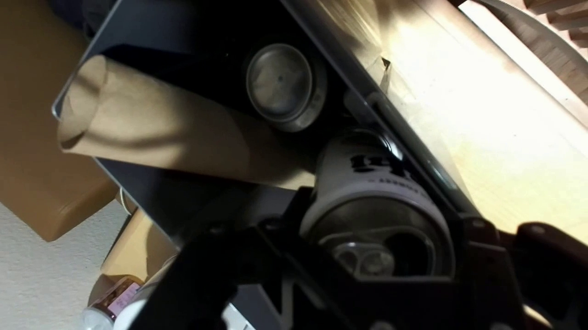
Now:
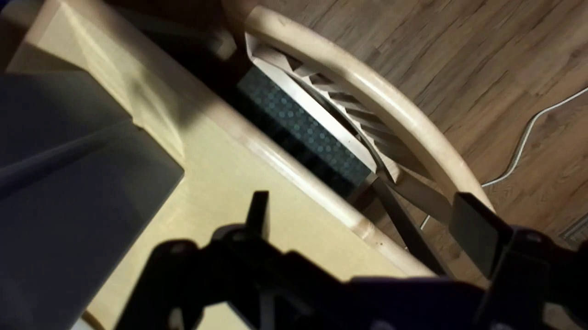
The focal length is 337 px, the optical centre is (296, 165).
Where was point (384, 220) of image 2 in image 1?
hidden
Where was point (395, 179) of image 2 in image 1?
out of view
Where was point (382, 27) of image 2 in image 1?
out of view
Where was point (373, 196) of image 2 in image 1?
hidden
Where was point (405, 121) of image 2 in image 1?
out of view
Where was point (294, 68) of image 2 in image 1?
[529, 7]
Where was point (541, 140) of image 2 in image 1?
out of view
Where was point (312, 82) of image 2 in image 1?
[552, 22]
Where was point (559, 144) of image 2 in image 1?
out of view
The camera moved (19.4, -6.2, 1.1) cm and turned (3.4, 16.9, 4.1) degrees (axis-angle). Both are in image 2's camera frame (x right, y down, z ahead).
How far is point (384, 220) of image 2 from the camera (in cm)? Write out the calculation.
In image 1: hidden, so can't triangulate
Depth by eye ≈ 140.2 cm
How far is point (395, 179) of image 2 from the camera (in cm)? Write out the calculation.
In image 1: out of view, so can't triangulate
Depth by eye ≈ 73.3 cm
